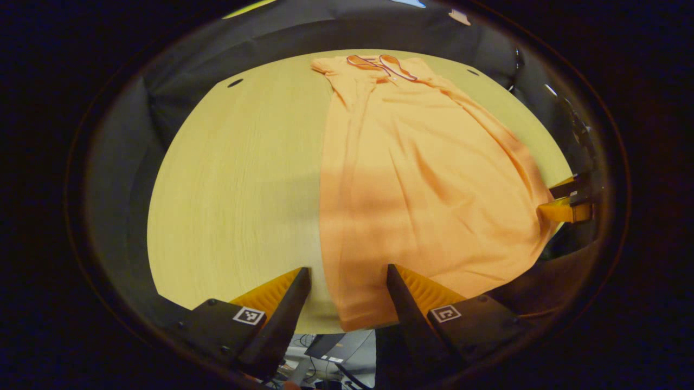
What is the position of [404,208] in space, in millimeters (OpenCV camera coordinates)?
(57, 12, 163)

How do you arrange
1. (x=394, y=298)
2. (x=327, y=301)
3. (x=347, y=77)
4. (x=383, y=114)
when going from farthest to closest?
(x=347, y=77)
(x=383, y=114)
(x=327, y=301)
(x=394, y=298)

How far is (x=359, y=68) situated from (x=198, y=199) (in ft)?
1.414

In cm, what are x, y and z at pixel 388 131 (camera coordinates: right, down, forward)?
(5.3, -9.7, 20.3)

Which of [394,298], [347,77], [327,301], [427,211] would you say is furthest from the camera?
[347,77]

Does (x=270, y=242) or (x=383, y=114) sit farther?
(x=383, y=114)

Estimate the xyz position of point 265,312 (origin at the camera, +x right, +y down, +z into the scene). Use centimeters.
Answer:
(-4.6, 7.4, 7.0)

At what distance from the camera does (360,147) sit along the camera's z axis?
0.195m

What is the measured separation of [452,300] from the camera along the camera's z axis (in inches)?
2.97

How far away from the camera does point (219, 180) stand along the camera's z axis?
196 mm

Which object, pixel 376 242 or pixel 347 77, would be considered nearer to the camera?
pixel 376 242

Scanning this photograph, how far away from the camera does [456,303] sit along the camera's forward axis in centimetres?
6.6

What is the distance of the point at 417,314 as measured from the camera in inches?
2.72

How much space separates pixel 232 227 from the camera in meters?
0.168

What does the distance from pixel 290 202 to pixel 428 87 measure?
0.360 meters

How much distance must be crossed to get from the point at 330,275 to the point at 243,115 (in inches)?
13.57

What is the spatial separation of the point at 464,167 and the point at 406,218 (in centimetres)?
11.4

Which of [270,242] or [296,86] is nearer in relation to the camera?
[270,242]

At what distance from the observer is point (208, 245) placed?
15.9cm

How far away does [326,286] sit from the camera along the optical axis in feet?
0.468

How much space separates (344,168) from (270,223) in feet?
0.339

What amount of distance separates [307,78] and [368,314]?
48.6cm

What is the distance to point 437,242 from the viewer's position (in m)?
0.147
